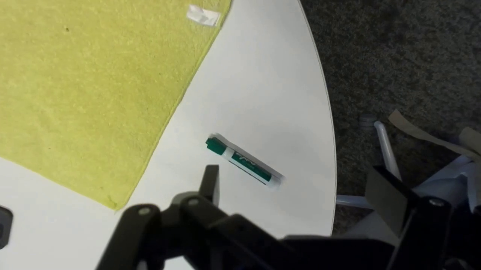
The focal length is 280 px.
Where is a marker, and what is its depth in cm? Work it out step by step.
Pixel: (216, 145)
Opposite edges: (207, 139), (278, 185)
Size in the image = √((278 − 207)² + (185 − 139)²) = 85 px
Real size ≈ 12.2 cm
Depth = focal length × real size / size in the image = 280 × 12.2 / 85 = 40.2 cm
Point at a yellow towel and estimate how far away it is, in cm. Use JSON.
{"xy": [102, 56], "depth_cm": 35.6}
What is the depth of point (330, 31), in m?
1.058
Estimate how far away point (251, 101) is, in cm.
36.7
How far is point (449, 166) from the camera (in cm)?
82.9
